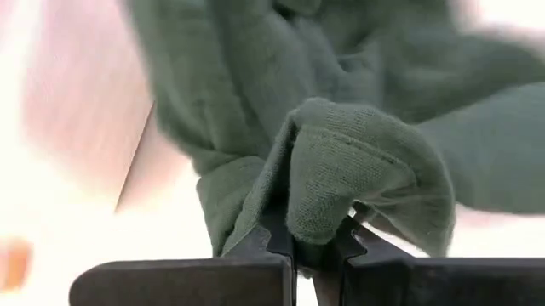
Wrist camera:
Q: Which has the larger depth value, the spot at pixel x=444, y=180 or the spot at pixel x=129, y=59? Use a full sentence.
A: Between the spot at pixel x=129, y=59 and the spot at pixel x=444, y=180, the one that lies farther from the camera is the spot at pixel x=129, y=59.
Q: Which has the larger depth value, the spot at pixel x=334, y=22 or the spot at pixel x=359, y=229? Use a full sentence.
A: Between the spot at pixel x=359, y=229 and the spot at pixel x=334, y=22, the one that lies farther from the camera is the spot at pixel x=334, y=22.
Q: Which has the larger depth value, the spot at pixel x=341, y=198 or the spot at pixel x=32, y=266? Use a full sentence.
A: Between the spot at pixel x=32, y=266 and the spot at pixel x=341, y=198, the one that lies farther from the camera is the spot at pixel x=32, y=266.
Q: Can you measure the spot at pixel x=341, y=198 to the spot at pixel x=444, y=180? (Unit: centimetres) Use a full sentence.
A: The spot at pixel x=444, y=180 lies at a distance from the spot at pixel x=341, y=198 of about 4.4 centimetres.
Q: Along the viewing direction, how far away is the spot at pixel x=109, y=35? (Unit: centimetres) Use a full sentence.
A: Along the camera's viewing axis, the spot at pixel x=109, y=35 is 28.6 centimetres out.
